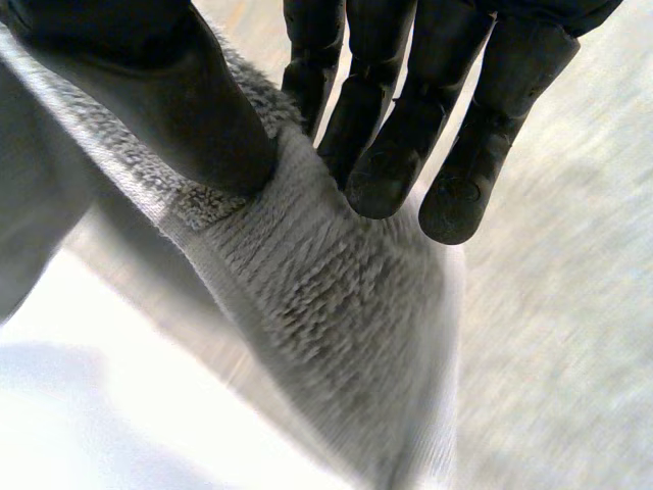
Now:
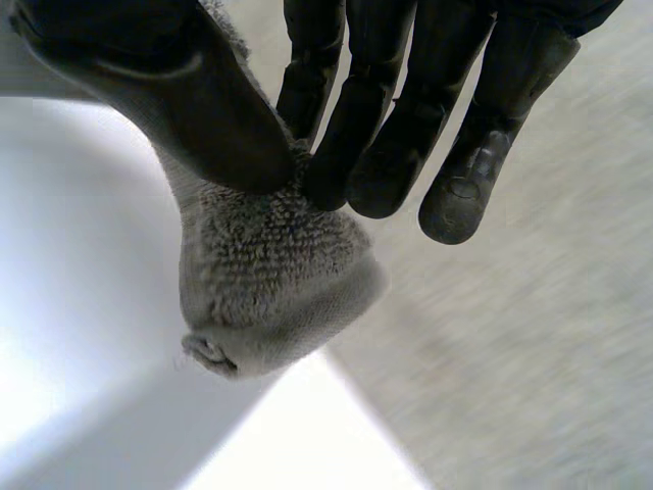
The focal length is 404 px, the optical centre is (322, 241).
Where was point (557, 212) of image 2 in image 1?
[554, 282]
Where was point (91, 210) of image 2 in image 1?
[93, 419]
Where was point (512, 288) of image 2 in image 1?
[545, 370]
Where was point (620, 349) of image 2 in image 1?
out of view
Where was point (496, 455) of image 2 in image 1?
out of view
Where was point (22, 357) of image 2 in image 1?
out of view
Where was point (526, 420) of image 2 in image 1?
out of view
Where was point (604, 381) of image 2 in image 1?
out of view
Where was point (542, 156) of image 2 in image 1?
[517, 236]
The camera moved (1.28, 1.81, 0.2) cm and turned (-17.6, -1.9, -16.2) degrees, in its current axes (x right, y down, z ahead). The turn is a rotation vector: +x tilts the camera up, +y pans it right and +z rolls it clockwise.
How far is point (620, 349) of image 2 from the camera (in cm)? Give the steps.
Same point in image 1: out of view, so can't triangulate
Depth ≈ 51.8 cm
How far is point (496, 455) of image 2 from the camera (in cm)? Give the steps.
Same point in image 1: out of view, so can't triangulate
Depth ≈ 58.8 cm
